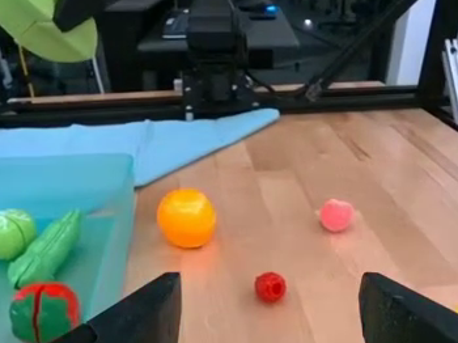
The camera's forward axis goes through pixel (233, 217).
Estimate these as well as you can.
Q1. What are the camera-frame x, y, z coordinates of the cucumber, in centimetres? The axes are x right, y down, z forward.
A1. -15.5, 2.5, 35.0

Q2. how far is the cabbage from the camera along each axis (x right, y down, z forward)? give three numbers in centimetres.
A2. -19.4, 1.3, 35.7

